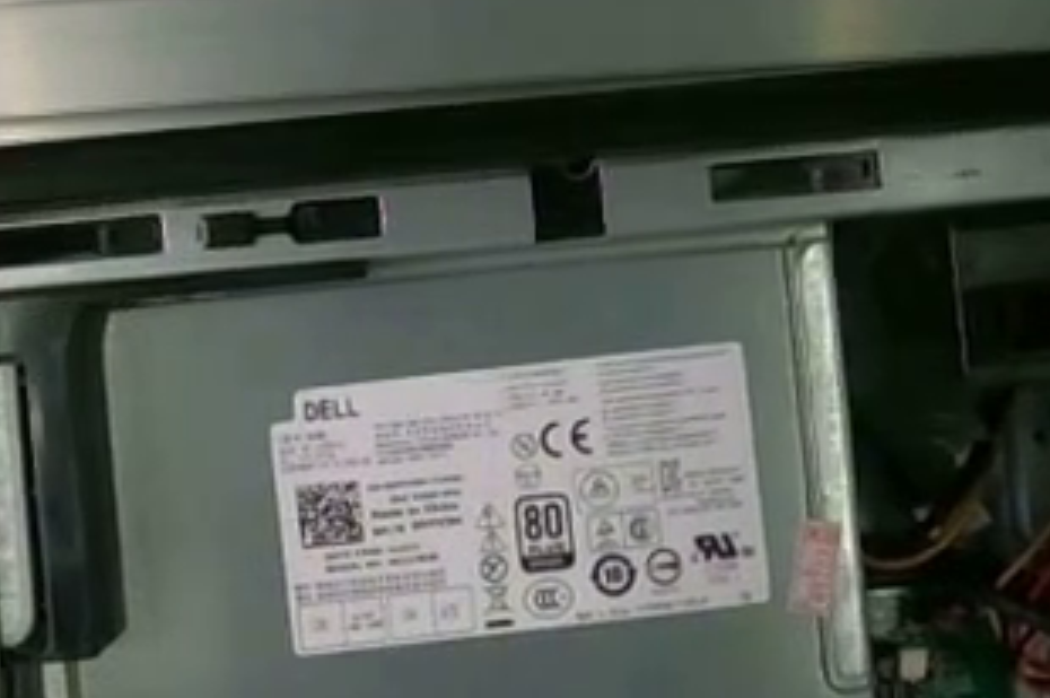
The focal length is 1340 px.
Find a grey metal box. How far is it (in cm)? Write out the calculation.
Position in the image: (204, 689)
Edge pixels: (124, 537), (849, 465)
Span in the image = √((849 - 124)² + (537 - 465)²) = 729 px
Actual span ≈ 11.7 cm
Distance from the camera = focal length × actual span / span in the image = 1340 × 11.7 / 729 = 21.5 cm
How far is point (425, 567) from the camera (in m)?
0.214
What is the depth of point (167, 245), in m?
0.205
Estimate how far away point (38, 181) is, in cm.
20.5
